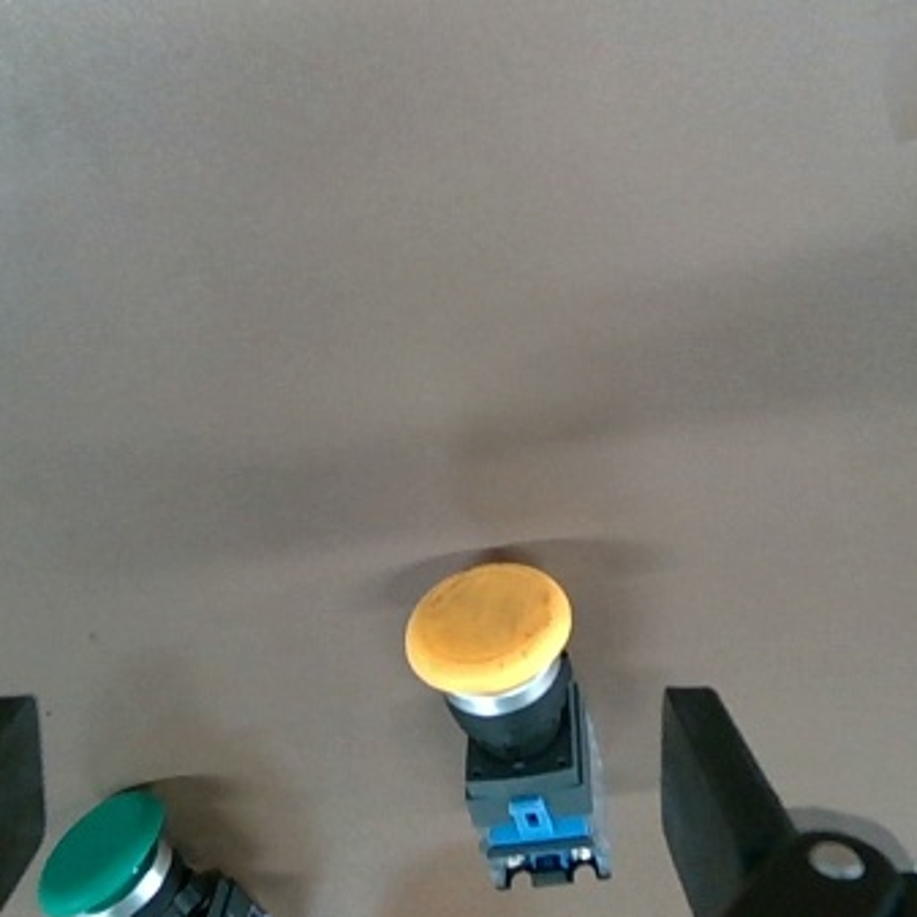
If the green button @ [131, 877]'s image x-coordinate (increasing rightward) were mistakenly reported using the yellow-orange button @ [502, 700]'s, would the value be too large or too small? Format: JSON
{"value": "too large"}
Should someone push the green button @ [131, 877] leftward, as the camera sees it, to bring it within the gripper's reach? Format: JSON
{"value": "no"}
